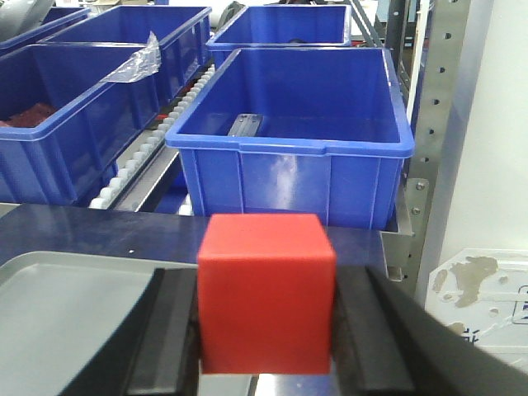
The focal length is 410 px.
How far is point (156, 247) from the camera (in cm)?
56.7
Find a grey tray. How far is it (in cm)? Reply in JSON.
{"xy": [66, 313], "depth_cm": 45.1}
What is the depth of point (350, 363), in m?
0.086
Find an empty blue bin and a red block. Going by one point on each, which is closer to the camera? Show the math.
Empty blue bin: at (293, 140), depth ≈ 55.3 cm
Red block: at (266, 288), depth ≈ 10.1 cm
Comparison: 10.1 < 55.3
Closer to the camera: red block
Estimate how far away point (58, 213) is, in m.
0.657
